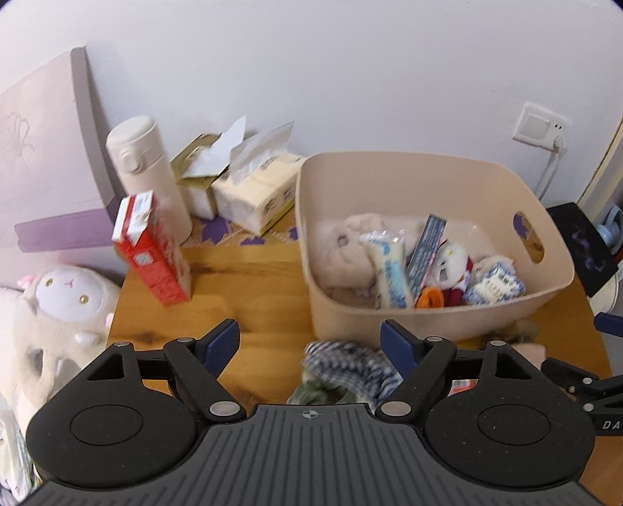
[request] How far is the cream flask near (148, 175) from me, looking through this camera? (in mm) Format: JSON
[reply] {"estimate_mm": 277}
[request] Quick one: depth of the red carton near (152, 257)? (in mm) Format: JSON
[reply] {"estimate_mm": 251}
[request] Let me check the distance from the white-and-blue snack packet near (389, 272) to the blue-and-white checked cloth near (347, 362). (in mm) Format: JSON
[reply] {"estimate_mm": 115}
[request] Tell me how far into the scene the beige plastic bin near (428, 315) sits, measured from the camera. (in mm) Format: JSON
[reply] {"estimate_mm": 200}
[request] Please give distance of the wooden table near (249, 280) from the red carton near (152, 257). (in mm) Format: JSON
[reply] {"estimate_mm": 130}
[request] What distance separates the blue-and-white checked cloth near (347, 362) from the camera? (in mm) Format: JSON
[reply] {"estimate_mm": 218}
